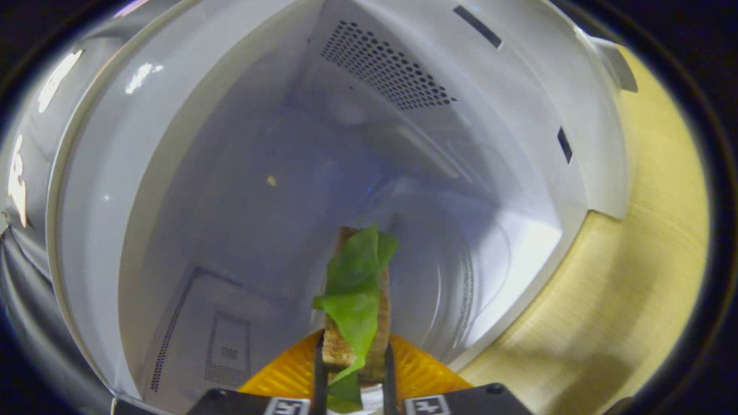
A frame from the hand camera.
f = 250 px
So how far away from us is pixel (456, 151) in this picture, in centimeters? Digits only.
13.6
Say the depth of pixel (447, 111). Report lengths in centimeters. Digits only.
10.1
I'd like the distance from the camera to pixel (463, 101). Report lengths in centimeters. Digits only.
8.5
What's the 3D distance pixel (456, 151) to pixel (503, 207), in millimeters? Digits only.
65
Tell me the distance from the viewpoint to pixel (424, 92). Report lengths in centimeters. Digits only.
9.7
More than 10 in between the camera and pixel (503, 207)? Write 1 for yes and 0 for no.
0
